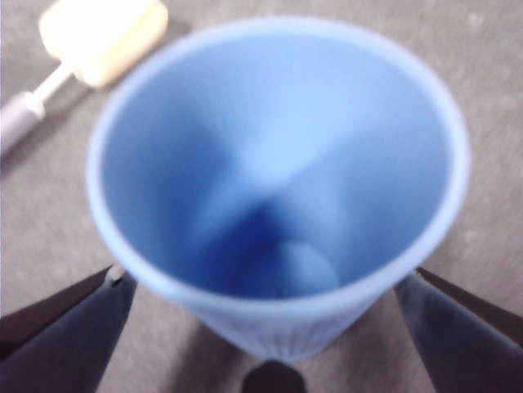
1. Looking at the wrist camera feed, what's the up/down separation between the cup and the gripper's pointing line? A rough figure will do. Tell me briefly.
Around 3 cm up, I think.
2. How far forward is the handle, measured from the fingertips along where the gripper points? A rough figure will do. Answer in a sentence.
That'd be 10 cm.
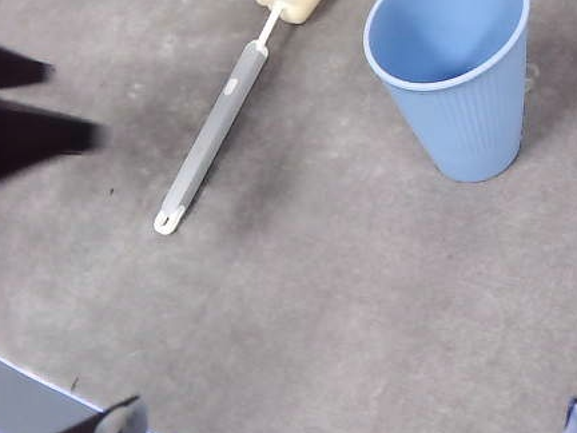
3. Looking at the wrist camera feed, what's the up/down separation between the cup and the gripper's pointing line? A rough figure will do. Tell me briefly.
Around 8 cm up, I think.
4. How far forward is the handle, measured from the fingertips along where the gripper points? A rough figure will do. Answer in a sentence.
That'd be 35 cm.
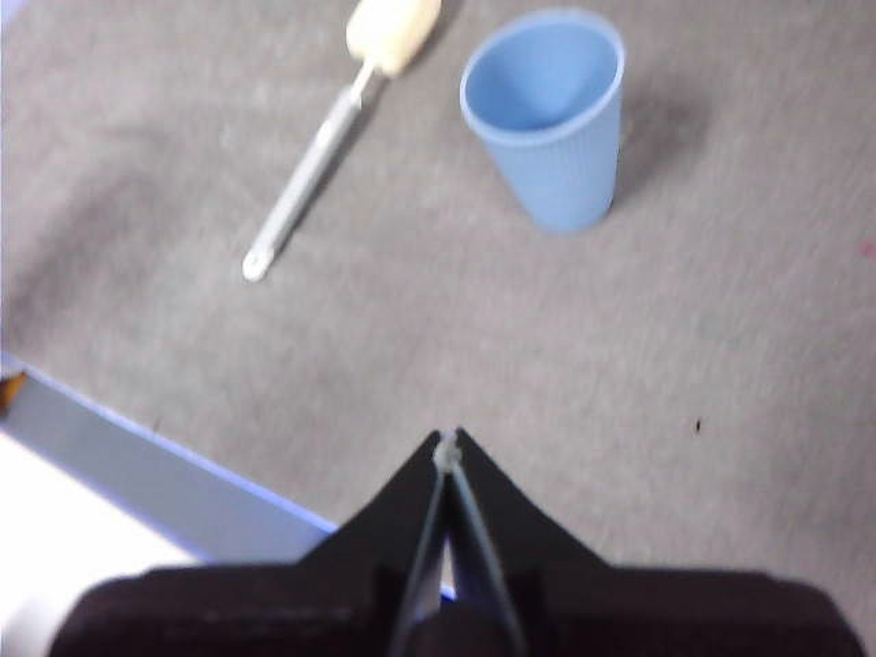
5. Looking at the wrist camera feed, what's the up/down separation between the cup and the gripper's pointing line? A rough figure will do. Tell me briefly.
Around 7 cm up, I think.
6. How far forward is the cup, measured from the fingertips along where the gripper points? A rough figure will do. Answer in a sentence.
That'd be 26 cm.
